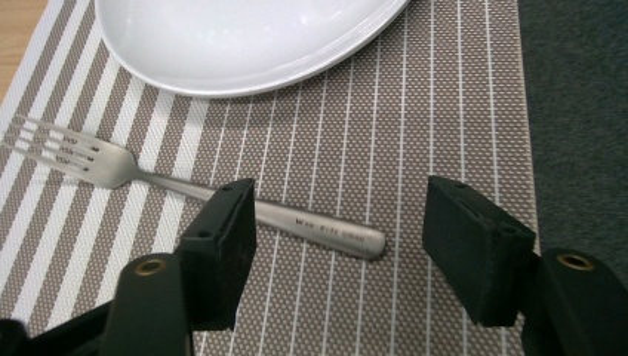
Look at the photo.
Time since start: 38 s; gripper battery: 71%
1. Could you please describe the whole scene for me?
A metal fork lies on a grey-brown and white striped placemat, with part of a white dish visible at the top of the view. Two black gripper fingers reach in from the bottom, on either side of the end of the fork's handle. A dark surface can be seen along the right side.
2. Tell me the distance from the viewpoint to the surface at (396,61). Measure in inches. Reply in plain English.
The estimated depth of the surface at (396,61) from the camera is 6.4 inches.
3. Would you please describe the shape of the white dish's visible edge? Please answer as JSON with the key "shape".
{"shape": "curved"}
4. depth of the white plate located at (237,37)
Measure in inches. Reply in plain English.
Relative to the camera, the white plate located at (237,37) sits at a depth of 7.2 inches.
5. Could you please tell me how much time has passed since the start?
38 seconds have passed since the start.
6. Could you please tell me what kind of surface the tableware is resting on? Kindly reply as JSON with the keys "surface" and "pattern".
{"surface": "woven placemat", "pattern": "striped"}
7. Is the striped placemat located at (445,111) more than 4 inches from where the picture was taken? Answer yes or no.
Yes
